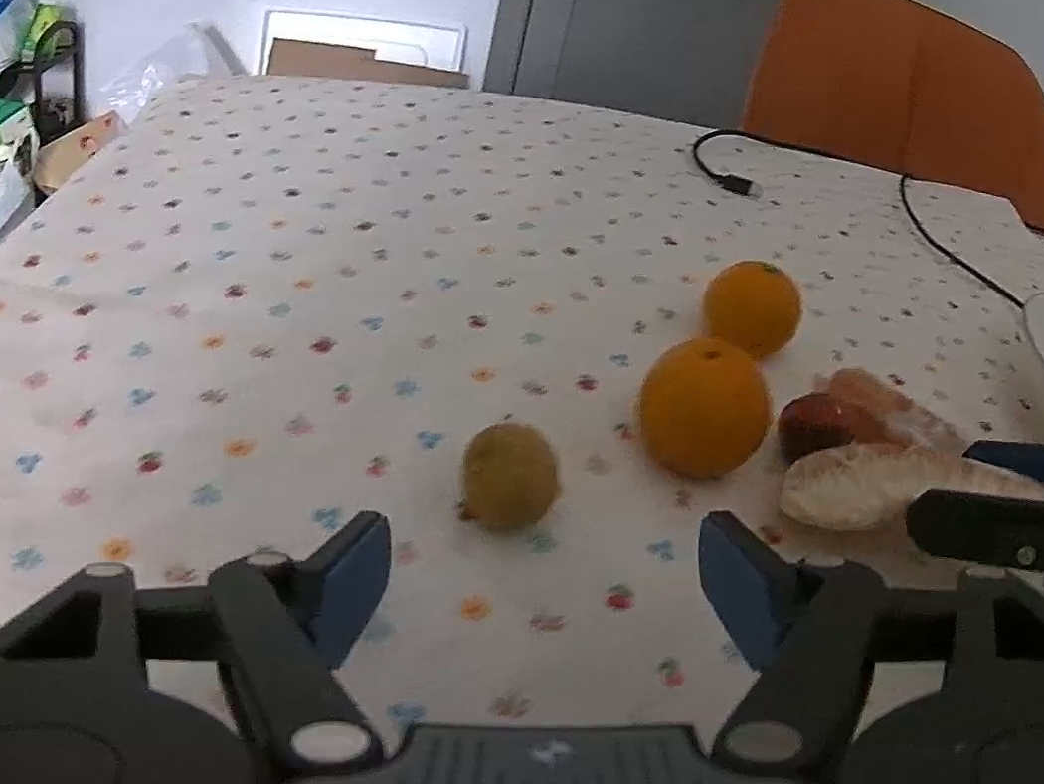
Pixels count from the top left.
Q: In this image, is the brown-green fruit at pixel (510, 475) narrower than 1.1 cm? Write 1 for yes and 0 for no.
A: 0
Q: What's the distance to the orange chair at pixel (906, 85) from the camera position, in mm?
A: 742 mm
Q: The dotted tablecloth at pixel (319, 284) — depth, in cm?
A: 26.5 cm
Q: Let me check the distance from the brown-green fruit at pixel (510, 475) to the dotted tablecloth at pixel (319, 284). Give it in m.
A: 0.125 m
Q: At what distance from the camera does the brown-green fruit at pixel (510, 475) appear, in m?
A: 0.183 m
